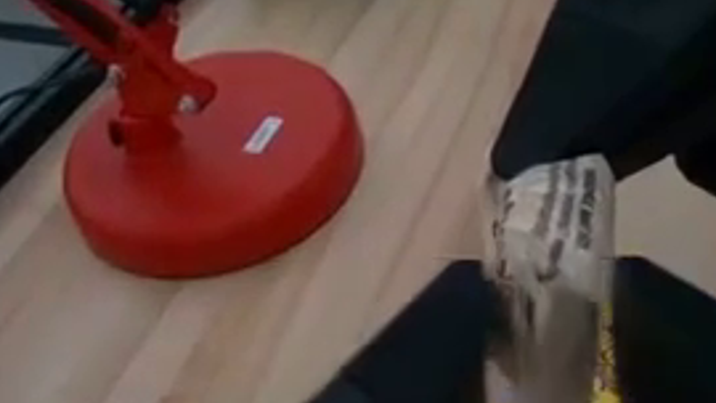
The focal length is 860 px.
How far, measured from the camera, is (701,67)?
0.489 feet

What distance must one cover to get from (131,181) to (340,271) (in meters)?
0.11

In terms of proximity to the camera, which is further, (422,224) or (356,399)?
(422,224)

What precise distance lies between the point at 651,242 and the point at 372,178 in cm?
14.1

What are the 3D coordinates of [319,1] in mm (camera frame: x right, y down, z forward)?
(-24, -132, 566)

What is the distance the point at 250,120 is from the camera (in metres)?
0.44

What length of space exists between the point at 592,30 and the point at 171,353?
270mm

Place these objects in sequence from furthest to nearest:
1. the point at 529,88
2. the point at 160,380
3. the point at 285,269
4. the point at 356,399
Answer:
the point at 285,269, the point at 160,380, the point at 529,88, the point at 356,399

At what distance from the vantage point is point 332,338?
368mm

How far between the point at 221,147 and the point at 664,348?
36.1 cm

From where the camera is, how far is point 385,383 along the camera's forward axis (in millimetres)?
73

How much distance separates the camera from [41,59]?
7.029 ft

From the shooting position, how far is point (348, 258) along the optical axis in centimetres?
39.8

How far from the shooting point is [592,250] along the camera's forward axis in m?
0.11

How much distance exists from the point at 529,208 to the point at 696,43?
53 mm

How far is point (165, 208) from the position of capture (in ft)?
1.32

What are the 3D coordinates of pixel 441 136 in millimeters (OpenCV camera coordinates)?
(44, -34, 448)

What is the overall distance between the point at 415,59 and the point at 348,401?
0.45 metres

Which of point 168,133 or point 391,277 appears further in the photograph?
point 168,133

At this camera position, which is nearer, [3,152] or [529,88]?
[529,88]

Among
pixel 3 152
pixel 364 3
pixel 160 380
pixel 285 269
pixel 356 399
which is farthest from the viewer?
pixel 364 3

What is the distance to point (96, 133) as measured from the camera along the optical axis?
0.45m

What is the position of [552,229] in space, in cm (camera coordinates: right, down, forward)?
(2.6, 0.4, 11.5)
